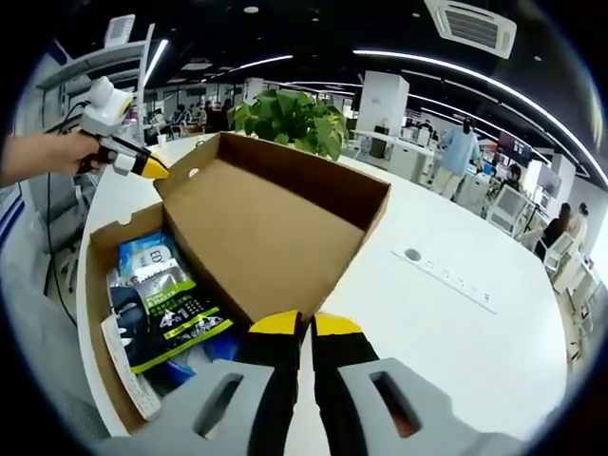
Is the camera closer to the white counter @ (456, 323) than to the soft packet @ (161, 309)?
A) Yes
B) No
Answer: B
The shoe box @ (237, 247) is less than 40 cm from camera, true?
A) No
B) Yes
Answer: B
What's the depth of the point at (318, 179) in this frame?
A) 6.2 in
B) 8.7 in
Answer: B
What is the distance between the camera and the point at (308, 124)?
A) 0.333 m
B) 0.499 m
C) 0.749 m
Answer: B
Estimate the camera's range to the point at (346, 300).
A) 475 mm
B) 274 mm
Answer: B
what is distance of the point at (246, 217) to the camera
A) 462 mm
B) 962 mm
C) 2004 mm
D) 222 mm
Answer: D
